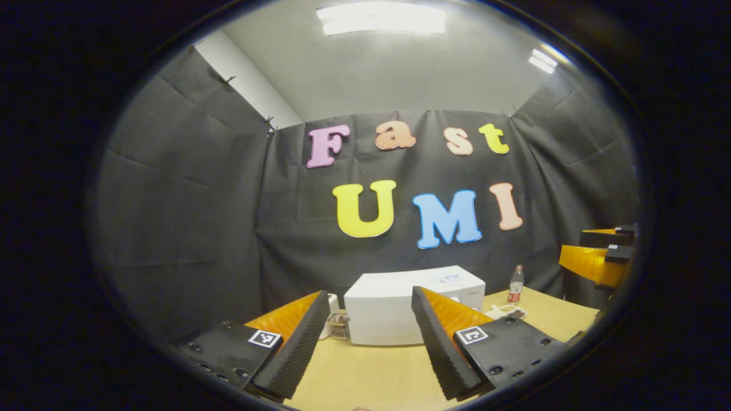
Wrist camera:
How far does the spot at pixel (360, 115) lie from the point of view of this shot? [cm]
About 127.4 cm

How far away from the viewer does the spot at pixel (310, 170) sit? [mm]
About 1145 mm

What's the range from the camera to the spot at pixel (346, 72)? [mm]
About 1841 mm

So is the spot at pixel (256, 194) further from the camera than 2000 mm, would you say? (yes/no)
No

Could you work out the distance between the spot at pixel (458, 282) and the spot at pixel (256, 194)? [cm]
About 123.4 cm

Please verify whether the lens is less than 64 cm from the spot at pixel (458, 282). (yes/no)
Yes

